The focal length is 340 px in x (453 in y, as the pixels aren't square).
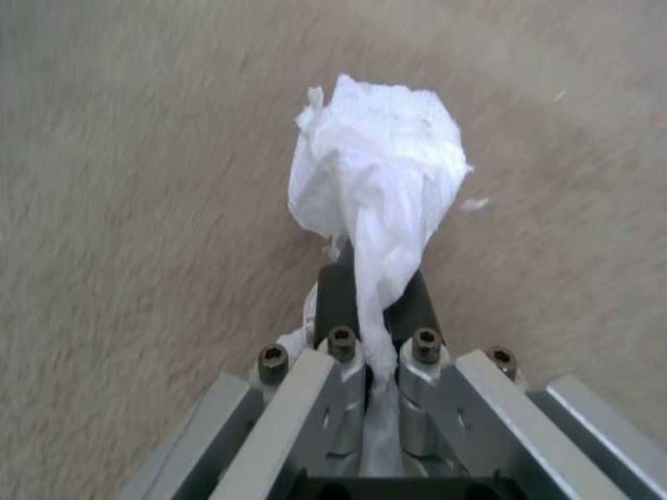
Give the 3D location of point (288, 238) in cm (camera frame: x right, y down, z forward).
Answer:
(-2.2, -0.5, 16.8)

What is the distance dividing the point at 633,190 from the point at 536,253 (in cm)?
8.1

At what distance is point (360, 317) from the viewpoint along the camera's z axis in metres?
0.106

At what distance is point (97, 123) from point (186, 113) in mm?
48

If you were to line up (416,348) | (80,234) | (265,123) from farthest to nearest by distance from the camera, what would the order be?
(265,123) > (80,234) > (416,348)

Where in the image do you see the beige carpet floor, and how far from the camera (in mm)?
[138,207], 171 mm

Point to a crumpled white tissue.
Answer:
(379, 167)

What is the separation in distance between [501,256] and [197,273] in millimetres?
151

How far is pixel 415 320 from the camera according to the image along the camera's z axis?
107 mm

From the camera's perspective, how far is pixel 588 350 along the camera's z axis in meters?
0.156

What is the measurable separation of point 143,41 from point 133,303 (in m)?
0.146

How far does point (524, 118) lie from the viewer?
0.720 feet

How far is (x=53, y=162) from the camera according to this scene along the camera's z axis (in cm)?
17.9

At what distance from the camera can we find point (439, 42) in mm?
246

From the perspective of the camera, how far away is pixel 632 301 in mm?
169

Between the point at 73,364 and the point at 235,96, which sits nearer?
the point at 73,364

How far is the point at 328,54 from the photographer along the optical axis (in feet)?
0.761

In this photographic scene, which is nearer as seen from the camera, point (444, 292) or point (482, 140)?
point (444, 292)

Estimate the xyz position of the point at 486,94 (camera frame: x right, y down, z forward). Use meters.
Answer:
(0.102, -0.079, 0.227)
